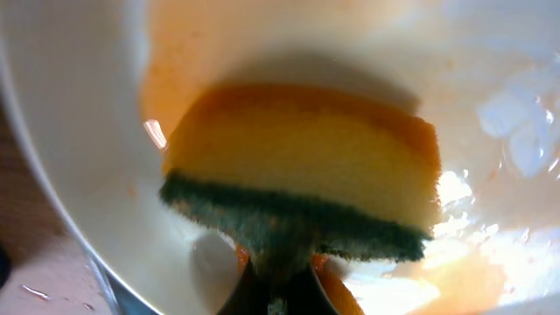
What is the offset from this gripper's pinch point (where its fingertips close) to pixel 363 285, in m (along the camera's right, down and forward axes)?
(0.030, 0.012, 0.006)

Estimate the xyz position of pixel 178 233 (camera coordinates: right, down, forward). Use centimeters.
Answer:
(-3.7, 2.7, 10.2)

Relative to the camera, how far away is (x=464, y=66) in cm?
6.1

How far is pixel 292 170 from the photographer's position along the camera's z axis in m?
0.061

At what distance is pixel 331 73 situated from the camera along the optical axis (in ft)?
0.216

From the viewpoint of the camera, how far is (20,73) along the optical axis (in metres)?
0.075

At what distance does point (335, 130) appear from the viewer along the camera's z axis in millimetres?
66

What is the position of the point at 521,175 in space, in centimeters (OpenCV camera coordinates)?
(6.2, 0.4, 7.2)

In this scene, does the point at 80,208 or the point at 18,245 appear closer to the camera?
the point at 80,208

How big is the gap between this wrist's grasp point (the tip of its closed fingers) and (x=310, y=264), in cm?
3.1

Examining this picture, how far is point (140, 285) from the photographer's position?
0.356 ft

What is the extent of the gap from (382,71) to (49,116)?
0.297 feet

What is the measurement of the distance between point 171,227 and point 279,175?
6.0cm

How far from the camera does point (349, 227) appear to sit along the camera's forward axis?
0.198 feet

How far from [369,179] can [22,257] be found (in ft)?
0.526

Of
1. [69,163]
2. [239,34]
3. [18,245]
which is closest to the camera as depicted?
[239,34]

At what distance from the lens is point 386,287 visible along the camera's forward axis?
9.9cm

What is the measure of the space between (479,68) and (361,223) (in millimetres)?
42

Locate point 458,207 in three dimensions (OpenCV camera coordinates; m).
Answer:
(0.050, 0.014, 0.080)

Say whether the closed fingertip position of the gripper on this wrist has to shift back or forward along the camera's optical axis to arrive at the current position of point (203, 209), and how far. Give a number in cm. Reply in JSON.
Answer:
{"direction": "back", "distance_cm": 3.4}

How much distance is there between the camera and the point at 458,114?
0.067 metres

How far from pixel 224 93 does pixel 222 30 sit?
0.015 m

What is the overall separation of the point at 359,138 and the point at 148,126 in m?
0.058

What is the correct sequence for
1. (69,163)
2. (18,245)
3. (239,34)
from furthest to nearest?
(18,245), (69,163), (239,34)

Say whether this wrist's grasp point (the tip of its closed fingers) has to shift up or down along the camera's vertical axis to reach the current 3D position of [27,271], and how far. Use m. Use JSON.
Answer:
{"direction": "down", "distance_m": 0.021}

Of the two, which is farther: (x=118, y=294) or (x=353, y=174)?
(x=118, y=294)
